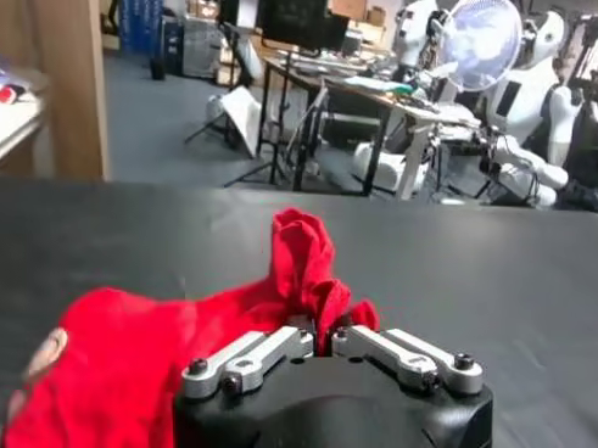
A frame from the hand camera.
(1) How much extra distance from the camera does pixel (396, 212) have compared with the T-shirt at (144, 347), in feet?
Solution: The range offset of pixel (396, 212) beyond the T-shirt at (144, 347) is 1.3 feet.
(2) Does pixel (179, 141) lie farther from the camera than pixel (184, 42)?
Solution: no
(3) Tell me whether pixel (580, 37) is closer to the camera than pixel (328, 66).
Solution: yes
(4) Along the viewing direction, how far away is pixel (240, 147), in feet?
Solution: The depth of pixel (240, 147) is 11.0 feet.
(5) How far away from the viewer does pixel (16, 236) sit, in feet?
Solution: The distance from the camera to pixel (16, 236) is 1.4 feet.
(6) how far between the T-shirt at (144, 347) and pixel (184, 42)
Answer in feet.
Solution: Going straight from the T-shirt at (144, 347) to pixel (184, 42) covers 20.0 feet.
